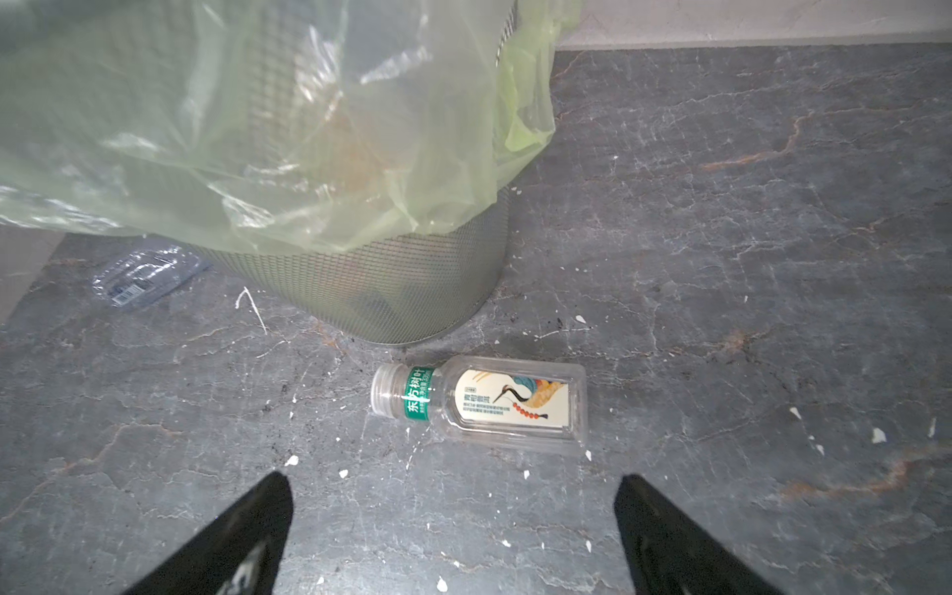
[request] Left or right of the claw is the bottle?
[reply] Right.
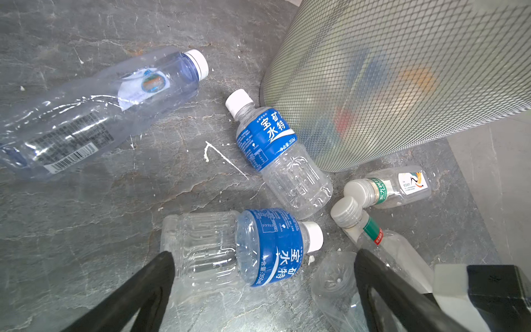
[request] Left or right of the claw is the blue-labelled bottle near 277,156?
[reply] Right.
